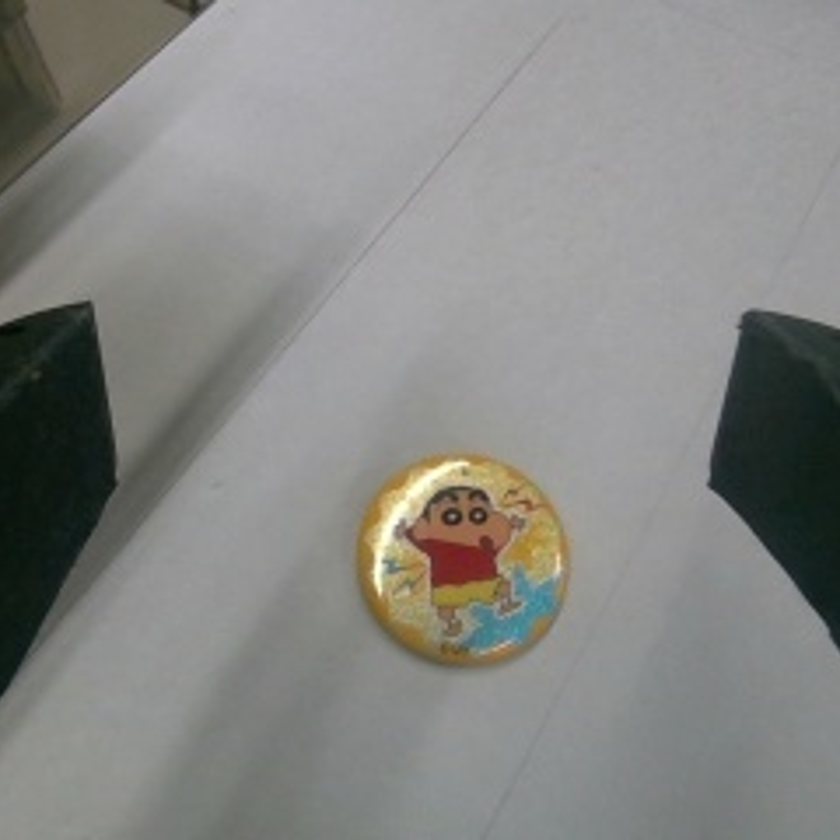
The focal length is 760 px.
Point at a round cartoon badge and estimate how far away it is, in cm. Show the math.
Position in the image: (463, 554)
Opposite edges: (358, 560), (565, 560)
Size in the image = 565 - 358 = 207 px
Physical size ≈ 4.3 cm
Distance from the camera = focal length × physical size / size in the image = 760 × 4.3 / 207 = 15.8 cm
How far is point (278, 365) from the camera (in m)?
0.183
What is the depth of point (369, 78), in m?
0.226
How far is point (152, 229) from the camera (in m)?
0.201
